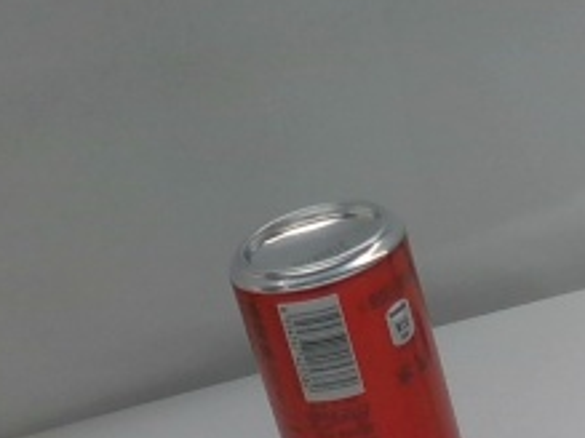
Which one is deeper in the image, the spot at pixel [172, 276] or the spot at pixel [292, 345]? The spot at pixel [172, 276].
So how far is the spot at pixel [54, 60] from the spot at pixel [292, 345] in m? ~0.271 meters.
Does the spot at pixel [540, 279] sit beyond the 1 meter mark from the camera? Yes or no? No.
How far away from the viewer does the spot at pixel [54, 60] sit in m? ~0.565 meters.
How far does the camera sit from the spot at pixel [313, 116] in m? ~0.588 meters.
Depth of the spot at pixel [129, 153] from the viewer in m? ~0.584 meters.
